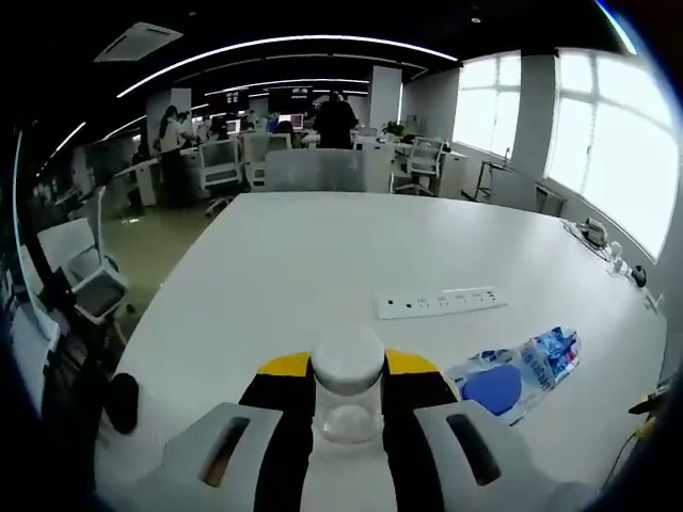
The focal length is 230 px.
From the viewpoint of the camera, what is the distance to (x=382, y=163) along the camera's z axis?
281.7 cm

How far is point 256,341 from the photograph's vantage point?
295mm

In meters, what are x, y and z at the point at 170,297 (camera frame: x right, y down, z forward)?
(-0.353, 0.085, 0.337)

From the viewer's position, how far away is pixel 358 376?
84mm

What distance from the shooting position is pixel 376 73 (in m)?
4.26

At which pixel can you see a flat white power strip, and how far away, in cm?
(440,303), 38.3 cm

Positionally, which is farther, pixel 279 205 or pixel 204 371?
pixel 279 205

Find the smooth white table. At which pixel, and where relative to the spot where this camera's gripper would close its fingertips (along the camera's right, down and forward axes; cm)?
(320, 267), offset (-5.4, -2.4, 33.2)

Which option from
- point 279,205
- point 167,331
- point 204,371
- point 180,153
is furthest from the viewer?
point 180,153

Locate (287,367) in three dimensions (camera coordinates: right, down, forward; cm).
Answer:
(-2.7, 5.0, 8.7)

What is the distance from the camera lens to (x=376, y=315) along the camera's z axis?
358 millimetres

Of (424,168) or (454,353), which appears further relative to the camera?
(424,168)

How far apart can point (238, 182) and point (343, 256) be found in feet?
7.62

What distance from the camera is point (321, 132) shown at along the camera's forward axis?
2291 millimetres

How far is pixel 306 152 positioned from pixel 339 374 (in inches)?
36.60

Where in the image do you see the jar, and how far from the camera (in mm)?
[347, 389], 84 mm

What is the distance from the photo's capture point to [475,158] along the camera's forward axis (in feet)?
10.07

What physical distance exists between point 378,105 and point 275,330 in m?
5.92

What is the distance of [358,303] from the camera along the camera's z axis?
37.8 cm

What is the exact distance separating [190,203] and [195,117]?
137.8 centimetres
